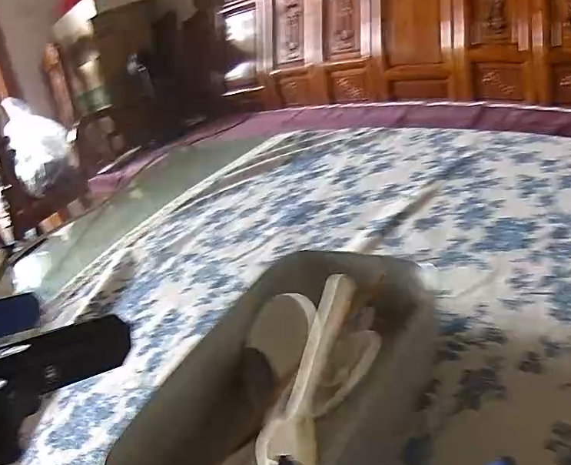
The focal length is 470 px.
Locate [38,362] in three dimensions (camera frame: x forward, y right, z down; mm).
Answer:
(125, -76, 33)

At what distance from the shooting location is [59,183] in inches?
69.20

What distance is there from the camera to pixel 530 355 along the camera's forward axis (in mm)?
257

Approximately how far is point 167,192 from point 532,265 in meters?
0.59

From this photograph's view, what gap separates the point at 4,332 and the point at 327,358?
184 mm

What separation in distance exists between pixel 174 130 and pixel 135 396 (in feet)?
5.42

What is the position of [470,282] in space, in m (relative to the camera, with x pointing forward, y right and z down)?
(0.338, 0.139, 0.035)

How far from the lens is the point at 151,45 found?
1937 mm

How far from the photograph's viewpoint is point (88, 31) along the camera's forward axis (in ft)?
5.72

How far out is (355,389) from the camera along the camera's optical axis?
276 mm

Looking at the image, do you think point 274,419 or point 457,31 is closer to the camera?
point 274,419

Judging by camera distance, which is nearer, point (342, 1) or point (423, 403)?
point (423, 403)

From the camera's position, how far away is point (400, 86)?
1.38m

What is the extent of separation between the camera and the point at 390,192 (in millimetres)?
520

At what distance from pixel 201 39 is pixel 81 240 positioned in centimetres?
140.3

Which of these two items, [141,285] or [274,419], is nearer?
[274,419]

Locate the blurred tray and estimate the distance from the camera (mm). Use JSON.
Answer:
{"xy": [182, 417], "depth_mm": 264}

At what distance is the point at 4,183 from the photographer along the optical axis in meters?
1.42
